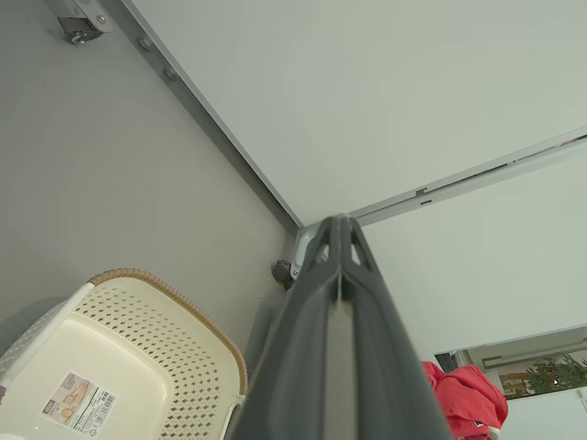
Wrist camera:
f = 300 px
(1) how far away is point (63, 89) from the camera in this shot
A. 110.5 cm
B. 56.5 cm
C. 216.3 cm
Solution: B
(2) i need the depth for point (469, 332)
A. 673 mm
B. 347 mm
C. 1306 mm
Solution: C
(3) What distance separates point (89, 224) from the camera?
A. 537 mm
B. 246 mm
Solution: A
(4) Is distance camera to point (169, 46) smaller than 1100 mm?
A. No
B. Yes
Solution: B
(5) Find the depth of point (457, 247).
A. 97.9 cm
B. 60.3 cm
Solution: A
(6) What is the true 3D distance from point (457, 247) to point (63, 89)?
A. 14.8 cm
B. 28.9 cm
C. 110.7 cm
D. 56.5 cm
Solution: C
